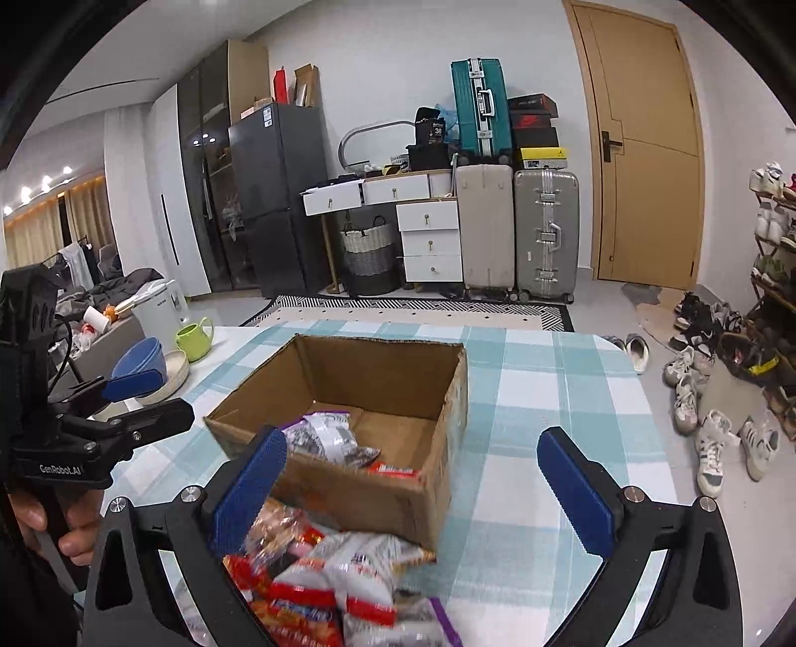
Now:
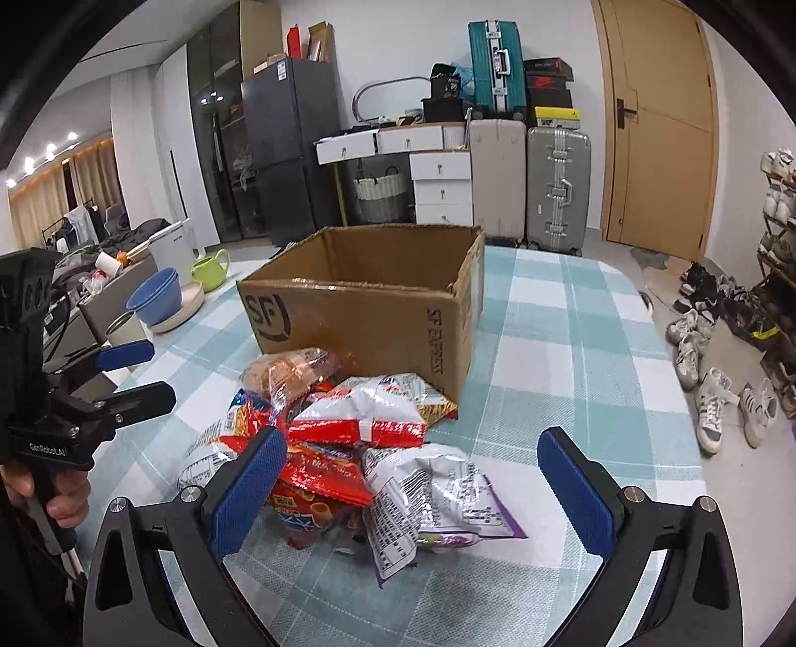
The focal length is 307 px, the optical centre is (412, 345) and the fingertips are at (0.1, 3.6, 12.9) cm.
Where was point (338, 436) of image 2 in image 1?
[316, 601]
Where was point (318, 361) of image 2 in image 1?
[291, 521]
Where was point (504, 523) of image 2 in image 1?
out of view
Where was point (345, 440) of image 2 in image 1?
[323, 605]
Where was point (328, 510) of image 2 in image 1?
out of view
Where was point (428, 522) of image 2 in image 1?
out of view
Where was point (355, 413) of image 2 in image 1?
[329, 587]
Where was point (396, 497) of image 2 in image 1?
out of view
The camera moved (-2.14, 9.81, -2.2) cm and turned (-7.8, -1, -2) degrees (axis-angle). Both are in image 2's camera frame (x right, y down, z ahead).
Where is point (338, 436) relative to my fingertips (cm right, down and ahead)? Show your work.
Same point in image 1: (316, 601)
Lens distortion: too large to triangulate
Estimated depth ≈ 19.9 cm
Right of the camera ≈ -5.0 cm
Down from the camera ≈ 6.2 cm
From the fingertips = (right, down, depth) − fingertips = (-5.0, 6.2, 19.9) − (0.1, 3.6, 12.9) = (-5.1, 2.6, 7.0) cm
Between the fingers? no
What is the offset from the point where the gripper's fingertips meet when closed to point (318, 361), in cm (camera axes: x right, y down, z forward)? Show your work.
Same point in image 1: (291, 521)
Lens distortion: too large to triangulate
Estimated depth ≈ 25.0 cm
Right of the camera ≈ -7.9 cm
Down from the camera ≈ 1.3 cm
From the fingertips = (right, down, depth) − fingertips = (-7.9, 1.3, 25.0) − (0.1, 3.6, 12.9) = (-8.0, -2.3, 12.1) cm
Between the fingers? no
